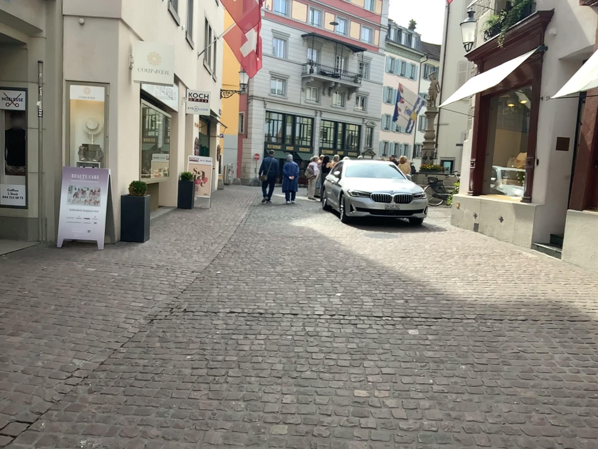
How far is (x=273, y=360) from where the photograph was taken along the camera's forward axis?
339 centimetres

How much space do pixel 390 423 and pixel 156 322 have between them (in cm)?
225

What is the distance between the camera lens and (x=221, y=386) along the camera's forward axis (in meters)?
3.02

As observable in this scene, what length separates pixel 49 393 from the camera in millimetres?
2902

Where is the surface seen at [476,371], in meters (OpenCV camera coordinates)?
(1.16, 0.94, 3.20)

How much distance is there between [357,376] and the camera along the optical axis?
10.3 feet

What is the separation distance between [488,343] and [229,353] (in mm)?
1888

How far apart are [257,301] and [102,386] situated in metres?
1.94

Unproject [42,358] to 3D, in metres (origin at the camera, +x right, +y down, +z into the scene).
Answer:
(-1.69, 0.89, 3.37)

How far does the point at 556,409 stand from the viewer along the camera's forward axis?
2754 mm

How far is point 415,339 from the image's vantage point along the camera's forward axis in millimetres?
3779

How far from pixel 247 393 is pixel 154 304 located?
2001 mm

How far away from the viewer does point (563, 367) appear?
3.30 meters

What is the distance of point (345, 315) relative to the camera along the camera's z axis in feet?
14.2

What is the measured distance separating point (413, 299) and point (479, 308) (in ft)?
1.97

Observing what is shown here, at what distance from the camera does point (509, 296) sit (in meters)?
4.99

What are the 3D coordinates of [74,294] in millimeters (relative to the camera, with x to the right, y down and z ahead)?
(-2100, 669, 4797)
